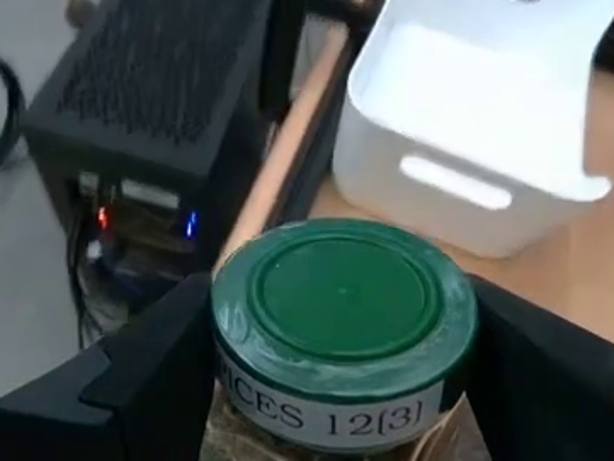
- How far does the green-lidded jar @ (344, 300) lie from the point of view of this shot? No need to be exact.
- 0.09 m
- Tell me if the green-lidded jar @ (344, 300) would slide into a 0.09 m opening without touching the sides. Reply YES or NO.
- YES
